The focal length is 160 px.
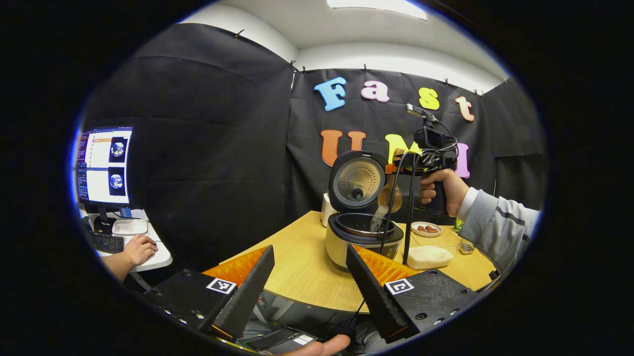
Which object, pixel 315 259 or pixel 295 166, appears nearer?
pixel 315 259

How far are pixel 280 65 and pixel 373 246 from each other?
1335 mm

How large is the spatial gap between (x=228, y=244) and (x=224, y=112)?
2.778ft

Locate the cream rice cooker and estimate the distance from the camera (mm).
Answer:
[344,241], 366 mm

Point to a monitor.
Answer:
(104,165)

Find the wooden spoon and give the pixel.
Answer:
(388,196)

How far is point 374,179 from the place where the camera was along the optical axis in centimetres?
53.1

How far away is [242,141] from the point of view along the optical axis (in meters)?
0.798

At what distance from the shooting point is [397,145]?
90.9 centimetres

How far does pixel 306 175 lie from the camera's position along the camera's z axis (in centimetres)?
105.8

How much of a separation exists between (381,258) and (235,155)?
859 mm

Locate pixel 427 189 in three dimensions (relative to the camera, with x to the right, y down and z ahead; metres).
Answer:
(0.215, 0.018, 0.247)

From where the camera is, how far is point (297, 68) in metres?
1.088

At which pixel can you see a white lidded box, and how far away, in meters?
(428,256), 0.371 meters

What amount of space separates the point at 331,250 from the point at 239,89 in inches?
38.51

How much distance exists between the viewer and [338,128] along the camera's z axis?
3.296 ft

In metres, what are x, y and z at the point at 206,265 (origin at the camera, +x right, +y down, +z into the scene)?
(-0.637, 0.565, 0.635)

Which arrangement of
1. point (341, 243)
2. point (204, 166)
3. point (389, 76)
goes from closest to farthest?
1. point (341, 243)
2. point (204, 166)
3. point (389, 76)

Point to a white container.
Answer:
(327, 207)

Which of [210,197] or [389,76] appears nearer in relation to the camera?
[210,197]

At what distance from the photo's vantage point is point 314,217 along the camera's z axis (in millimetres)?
866

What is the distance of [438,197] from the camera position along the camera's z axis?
230 millimetres
